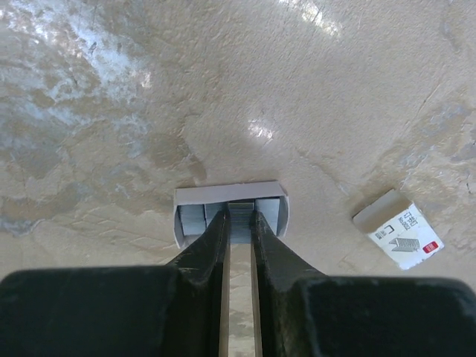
Jaw opening for the tiny whitish staple box (centimetres)?

About 3.0 centimetres across.

How far is the tiny whitish staple box at (398, 229) to the small grey tray at (229, 194) (centimetres)?

Roughly 10.0 centimetres in a straight line.

